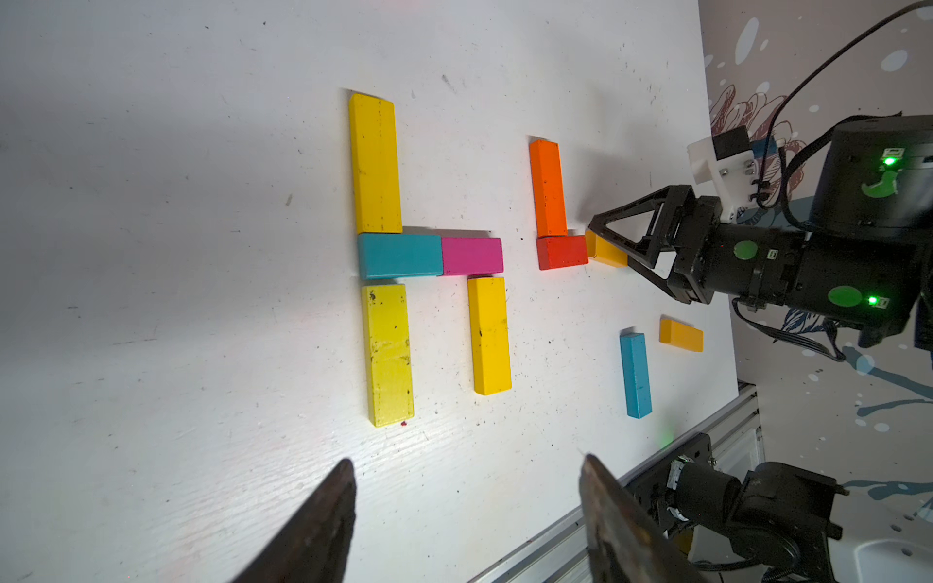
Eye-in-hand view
Prompt: The golden yellow block at pixel (484, 288) — how wide is it in reality? Give it in cm. Roughly is fine. Reply in plain English.
Response: Around 3 cm across.

Prompt: Width of the long yellow block at pixel (384, 298) please. Give it in cm. Roughly is fine. Reply in plain English.
Response: It measures about 3 cm.

Prompt: Give me the depth of the long yellow block at pixel (384, 298). Give it in cm. Roughly is fine. Reply in plain English.
Response: The long yellow block at pixel (384, 298) sits about 22 cm away.

Prompt: Does the pink block at pixel (471, 256) have a width larger than 1.7 cm? True or false?
Response: true

